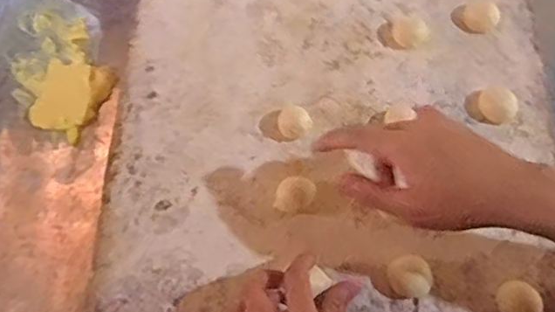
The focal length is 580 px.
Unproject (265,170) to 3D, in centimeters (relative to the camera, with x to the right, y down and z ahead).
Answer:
(-1.1, 1.4, 54.2)

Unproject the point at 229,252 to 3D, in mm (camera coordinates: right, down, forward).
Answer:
(-42, 84, 517)

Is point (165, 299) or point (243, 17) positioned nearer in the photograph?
point (165, 299)

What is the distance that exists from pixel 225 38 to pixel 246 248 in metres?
0.220

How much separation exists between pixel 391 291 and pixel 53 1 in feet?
1.661

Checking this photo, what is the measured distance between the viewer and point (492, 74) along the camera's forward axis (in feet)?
1.842

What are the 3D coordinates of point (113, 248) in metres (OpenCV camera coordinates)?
(-0.145, 0.082, 0.524)

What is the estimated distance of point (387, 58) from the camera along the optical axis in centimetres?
57.6

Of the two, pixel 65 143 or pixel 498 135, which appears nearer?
pixel 498 135

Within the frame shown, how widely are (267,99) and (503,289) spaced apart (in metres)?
0.273

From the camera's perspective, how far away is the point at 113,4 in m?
0.685

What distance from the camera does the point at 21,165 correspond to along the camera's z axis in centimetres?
61.1

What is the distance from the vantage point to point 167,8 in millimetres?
615

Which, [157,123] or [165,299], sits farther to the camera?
[157,123]

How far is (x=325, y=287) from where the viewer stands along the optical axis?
1.570 feet

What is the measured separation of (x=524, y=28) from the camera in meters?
0.578

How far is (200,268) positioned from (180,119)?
148mm

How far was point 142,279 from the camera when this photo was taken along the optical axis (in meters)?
0.512

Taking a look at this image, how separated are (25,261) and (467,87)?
1.514ft

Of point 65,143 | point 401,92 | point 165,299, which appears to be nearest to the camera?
point 165,299

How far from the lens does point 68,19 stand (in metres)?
0.674

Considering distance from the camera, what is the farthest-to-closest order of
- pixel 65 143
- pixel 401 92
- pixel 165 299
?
pixel 65 143, pixel 401 92, pixel 165 299

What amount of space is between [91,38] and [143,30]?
9.6cm
